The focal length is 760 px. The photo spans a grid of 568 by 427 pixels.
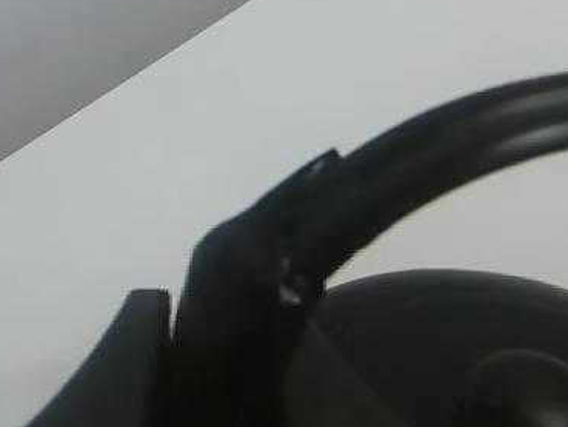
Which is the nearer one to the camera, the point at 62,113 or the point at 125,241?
the point at 125,241

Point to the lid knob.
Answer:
(528, 407)

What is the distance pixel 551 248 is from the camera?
10.70 inches

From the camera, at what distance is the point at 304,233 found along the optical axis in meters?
0.082

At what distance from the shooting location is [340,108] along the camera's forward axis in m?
0.343

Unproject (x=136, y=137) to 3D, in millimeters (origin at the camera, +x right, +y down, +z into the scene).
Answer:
(-75, -38, 378)

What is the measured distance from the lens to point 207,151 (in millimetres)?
354

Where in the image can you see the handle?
[499, 121]

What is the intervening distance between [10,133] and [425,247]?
0.292 metres

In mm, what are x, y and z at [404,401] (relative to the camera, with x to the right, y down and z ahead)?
(21, 33, 142)

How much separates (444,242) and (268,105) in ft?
0.379

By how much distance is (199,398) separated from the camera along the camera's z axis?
9.1 centimetres

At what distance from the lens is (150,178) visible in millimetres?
356

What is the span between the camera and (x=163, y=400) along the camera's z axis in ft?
0.305

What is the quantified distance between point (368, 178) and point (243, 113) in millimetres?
286

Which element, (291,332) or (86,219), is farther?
(86,219)

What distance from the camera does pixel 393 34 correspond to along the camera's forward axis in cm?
36.1

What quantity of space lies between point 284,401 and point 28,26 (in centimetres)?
39.5

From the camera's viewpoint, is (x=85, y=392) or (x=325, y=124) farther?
(x=325, y=124)
